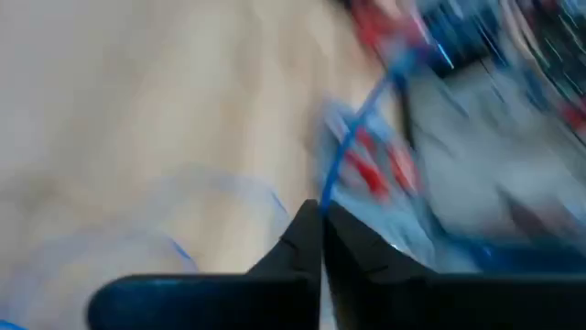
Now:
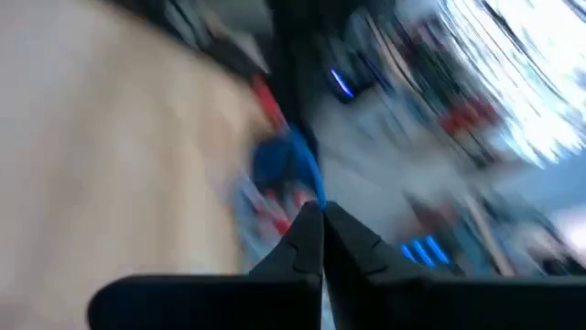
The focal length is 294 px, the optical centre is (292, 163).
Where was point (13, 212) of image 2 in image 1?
[93, 120]
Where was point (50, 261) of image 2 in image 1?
[119, 183]
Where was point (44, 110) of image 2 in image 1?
[145, 25]
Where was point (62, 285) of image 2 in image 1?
[126, 213]
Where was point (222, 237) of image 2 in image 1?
hidden
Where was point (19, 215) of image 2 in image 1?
[99, 125]
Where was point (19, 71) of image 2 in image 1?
out of view
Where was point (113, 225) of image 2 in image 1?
[190, 162]
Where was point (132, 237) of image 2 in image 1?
[209, 181]
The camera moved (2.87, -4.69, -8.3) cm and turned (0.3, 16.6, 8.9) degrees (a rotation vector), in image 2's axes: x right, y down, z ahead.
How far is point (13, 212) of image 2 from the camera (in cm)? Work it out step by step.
In image 1: (93, 120)
Lens distortion: small
Without the rotation = (93, 120) rotated by (-0.3, -16.6, -8.9) degrees = (-73, 157)
Disparity in x = -73 − 13 = -86 px
Pixels from centre = -73 − 292 = -365 px
Depth = (focal length × move right − pixels from centre × move ahead) / disparity = (294 × 2.87 − (-365) × (-8.3)) / (-86) = (843.78 − 3029.5) / (-86) = -2185.72 / (-86) = 25.4 cm
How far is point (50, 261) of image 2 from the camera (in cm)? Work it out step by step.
In image 1: (119, 183)
Lens distortion: small
Without the rotation = (119, 183) rotated by (-0.3, -16.6, -8.9) degrees = (-16, 231)
Disparity in x = -16 − 50 = -66 px
Pixels from centre = -16 − 292 = -308 px
Depth = (focal length × move right − pixels from centre × move ahead) / disparity = (294 × 2.87 − (-308) × (-8.3)) / (-66) = (843.78 − 2556.4) / (-66) = -1712.62 / (-66) = 25.9 cm
